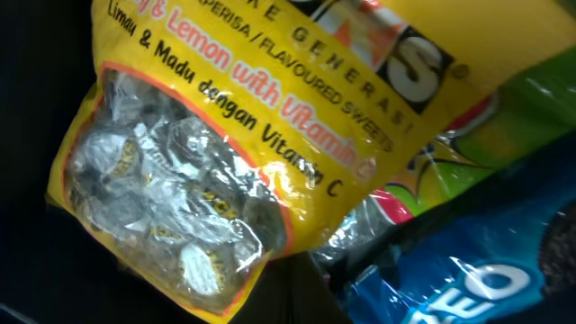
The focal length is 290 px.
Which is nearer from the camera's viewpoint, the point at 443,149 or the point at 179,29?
the point at 179,29

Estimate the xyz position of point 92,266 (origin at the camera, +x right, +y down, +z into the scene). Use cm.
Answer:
(-8.5, 4.7, 12.7)

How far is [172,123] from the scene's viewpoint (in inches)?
3.28

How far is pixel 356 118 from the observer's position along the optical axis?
0.241 ft

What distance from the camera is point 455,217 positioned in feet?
0.345

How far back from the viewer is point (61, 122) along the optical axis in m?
0.109

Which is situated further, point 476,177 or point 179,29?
point 476,177

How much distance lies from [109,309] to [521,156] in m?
0.164

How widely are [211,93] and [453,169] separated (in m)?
0.085

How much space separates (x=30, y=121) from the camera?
97 millimetres

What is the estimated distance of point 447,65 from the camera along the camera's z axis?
0.074 meters

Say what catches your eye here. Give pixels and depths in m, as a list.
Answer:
- yellow bag (225, 135): 0.077 m
- green packet (531, 99): 0.081 m

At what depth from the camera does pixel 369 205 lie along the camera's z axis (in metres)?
0.121

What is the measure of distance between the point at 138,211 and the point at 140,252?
0.048 ft

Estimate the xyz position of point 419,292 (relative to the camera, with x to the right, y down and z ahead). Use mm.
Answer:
(51, 50, 110)

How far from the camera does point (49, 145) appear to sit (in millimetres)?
110

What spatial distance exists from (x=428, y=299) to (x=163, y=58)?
4.75 inches

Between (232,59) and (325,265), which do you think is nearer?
(232,59)
